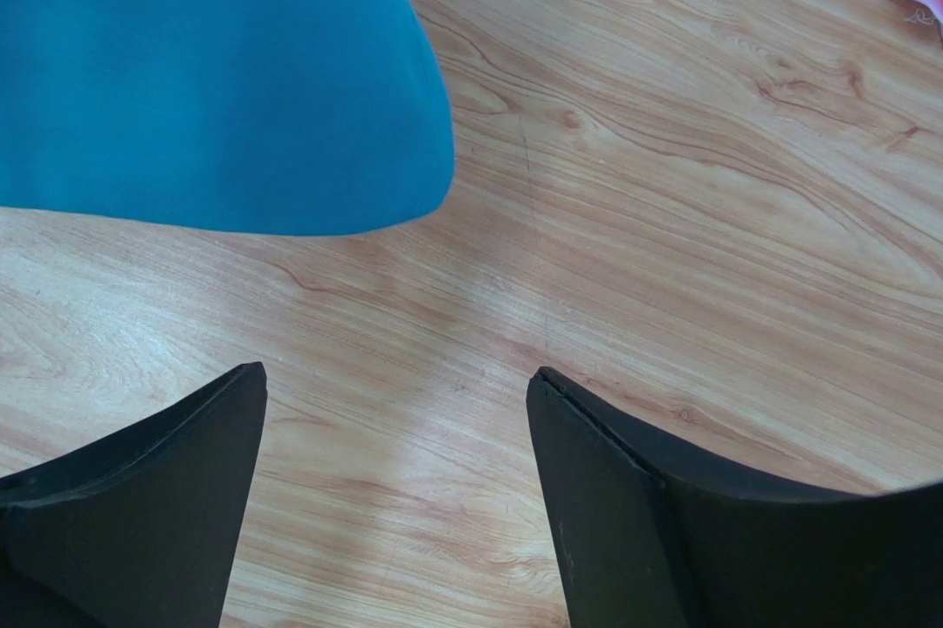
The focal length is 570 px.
Lateral shift needed to align the end effector with the teal shirt at 147,118, in millimeters? Roughly is fine. Say it as you would aloud. -> left by one hundred fifteen millimetres
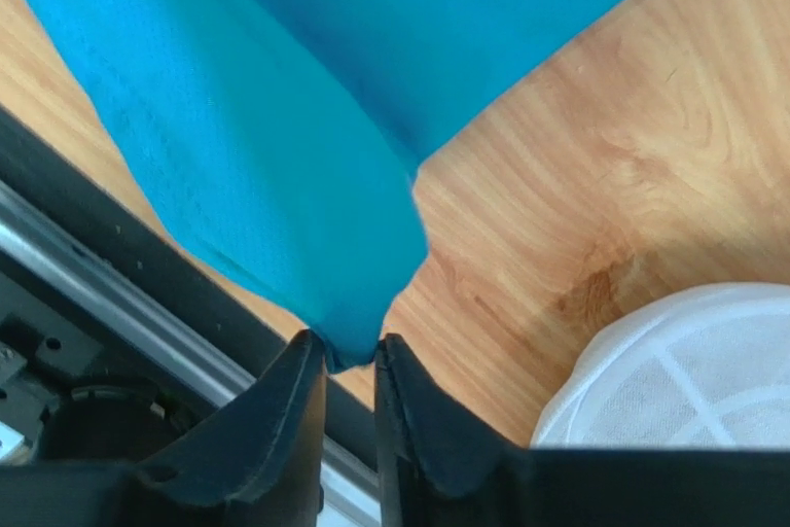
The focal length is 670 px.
Lateral shift needed to align the end effector with the white dish at 750,376, in millimeters? Roughly is fine. Say it as you would aloud. -> right by one hundred forty-six millimetres
